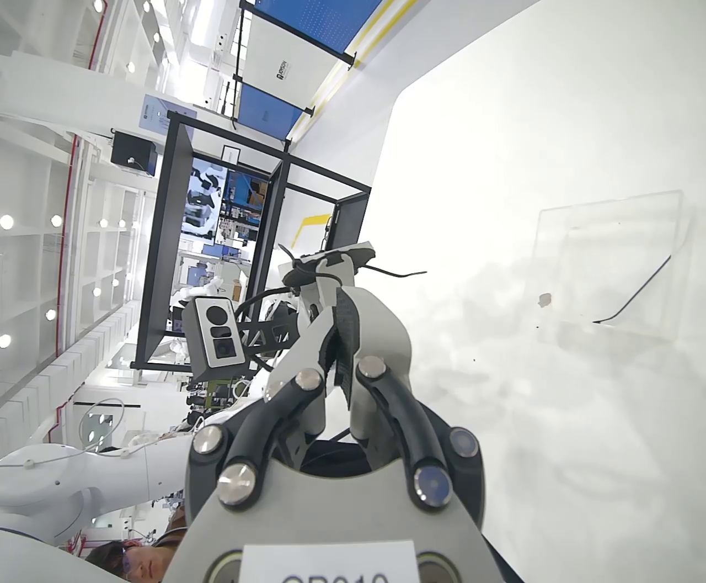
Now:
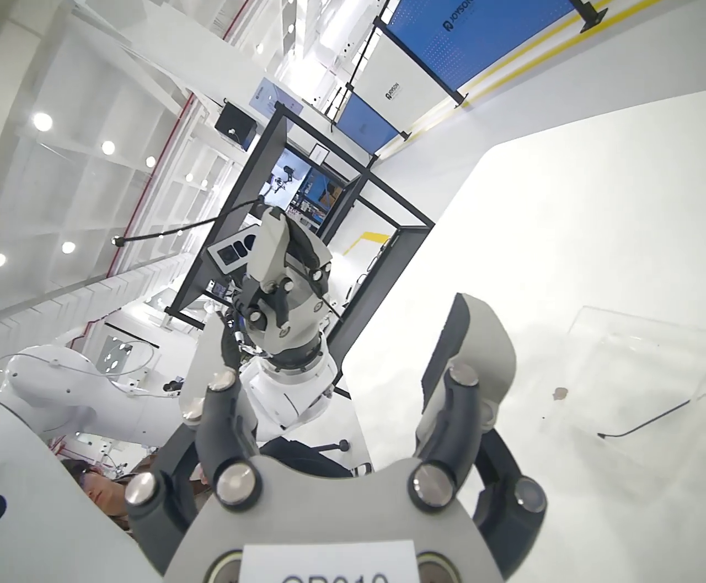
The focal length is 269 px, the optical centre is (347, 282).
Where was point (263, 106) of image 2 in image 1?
[155, 124]
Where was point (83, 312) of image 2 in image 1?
[47, 401]
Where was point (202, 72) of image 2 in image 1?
[76, 109]
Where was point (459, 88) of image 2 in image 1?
[346, 49]
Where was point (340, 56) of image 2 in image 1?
[216, 51]
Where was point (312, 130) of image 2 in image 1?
[215, 129]
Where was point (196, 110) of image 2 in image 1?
[85, 151]
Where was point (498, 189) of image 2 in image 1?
[422, 131]
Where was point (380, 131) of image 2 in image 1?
[283, 114]
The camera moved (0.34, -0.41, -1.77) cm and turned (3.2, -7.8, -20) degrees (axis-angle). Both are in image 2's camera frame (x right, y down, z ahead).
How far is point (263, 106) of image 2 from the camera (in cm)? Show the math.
Same point in image 1: (155, 124)
Lens distortion: too large to triangulate
Depth by eye ≈ 306.1 cm
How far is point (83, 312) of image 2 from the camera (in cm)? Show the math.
Same point in image 1: (47, 401)
Lens distortion: too large to triangulate
Depth by eye ≈ 319.1 cm
